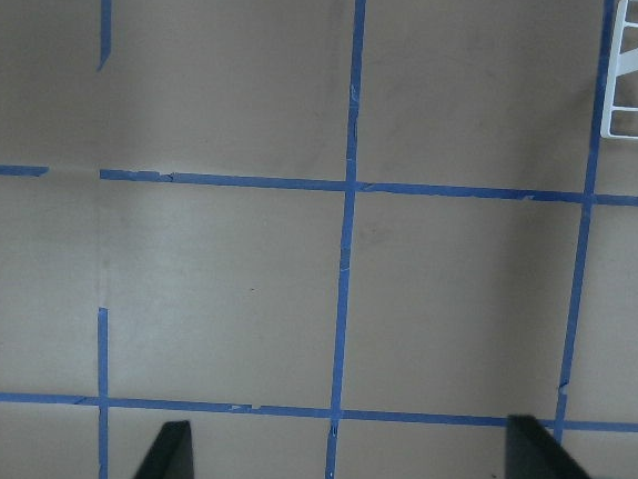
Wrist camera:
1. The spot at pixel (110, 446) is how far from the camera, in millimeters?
Somewhere near 547 mm.
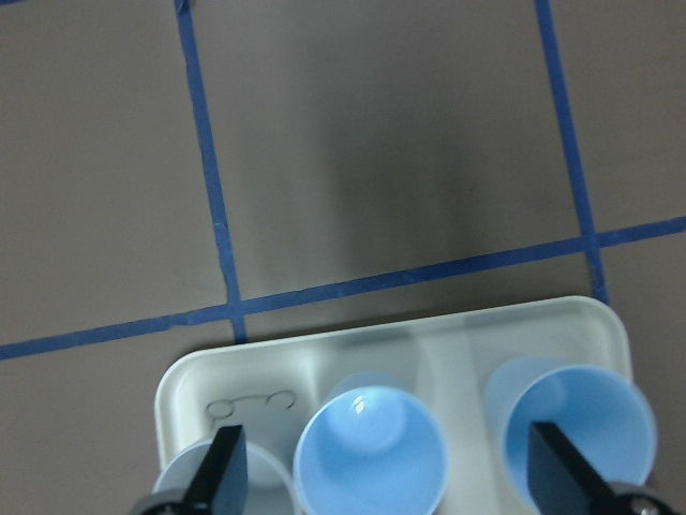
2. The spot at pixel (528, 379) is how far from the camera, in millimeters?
Somewhere near 259 mm.
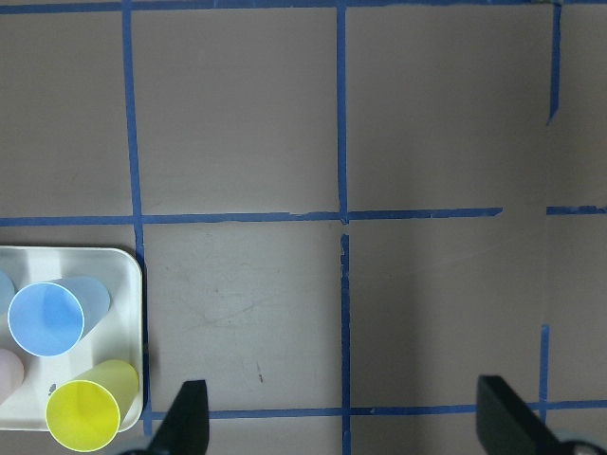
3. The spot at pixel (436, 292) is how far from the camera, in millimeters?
Somewhere near 521 mm.
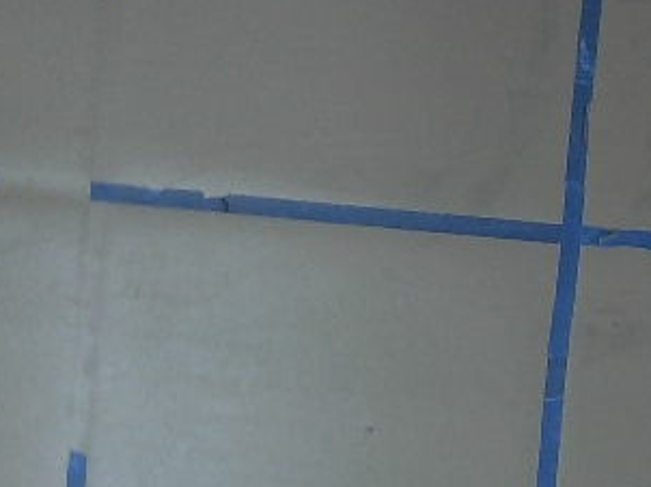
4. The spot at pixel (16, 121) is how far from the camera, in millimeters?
Somewhere near 554 mm.
